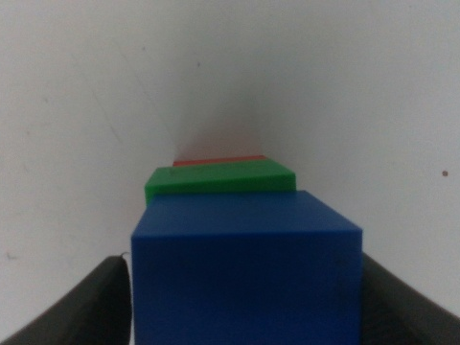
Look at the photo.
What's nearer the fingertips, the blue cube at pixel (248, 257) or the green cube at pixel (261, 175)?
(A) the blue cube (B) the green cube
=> A
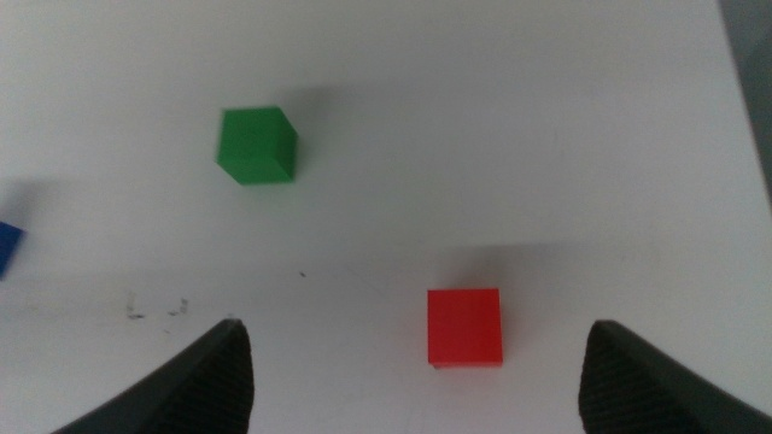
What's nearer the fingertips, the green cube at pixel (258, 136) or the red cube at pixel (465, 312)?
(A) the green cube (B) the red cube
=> B
